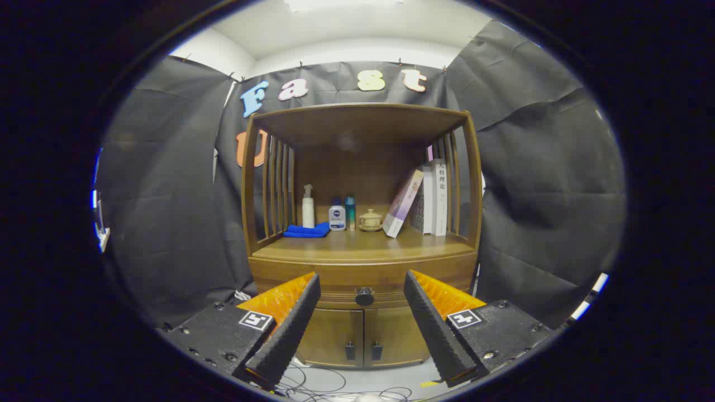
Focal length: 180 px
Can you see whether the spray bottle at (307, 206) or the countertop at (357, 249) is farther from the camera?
the spray bottle
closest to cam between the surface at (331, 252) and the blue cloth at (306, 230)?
the surface at (331, 252)
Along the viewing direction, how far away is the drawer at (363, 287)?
about 0.340 m
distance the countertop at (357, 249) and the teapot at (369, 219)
about 0.200 m
